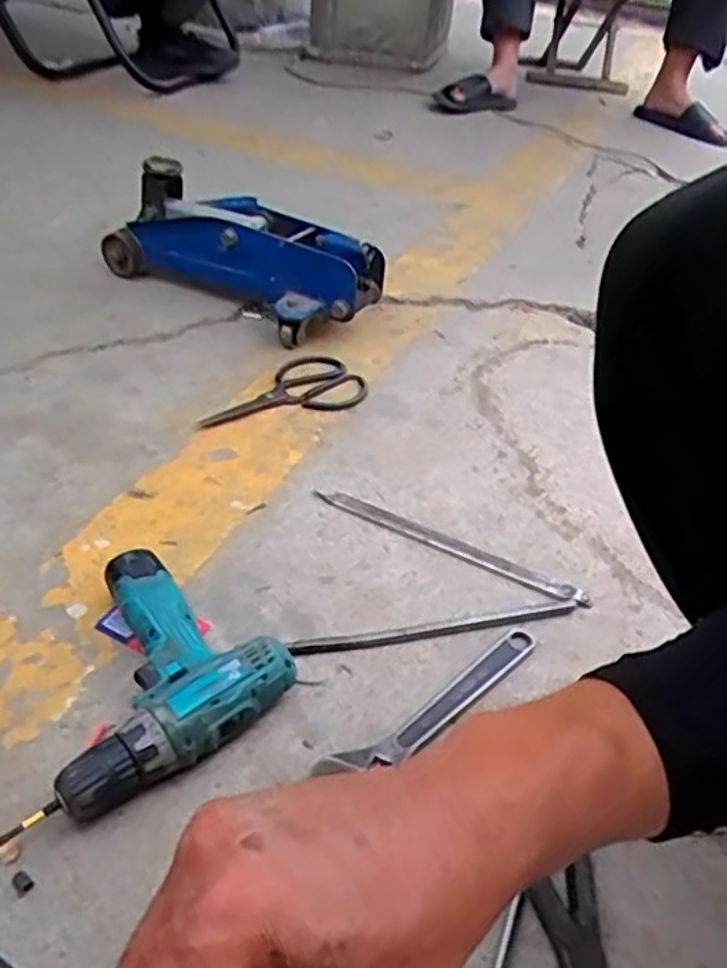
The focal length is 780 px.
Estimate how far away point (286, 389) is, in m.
0.978
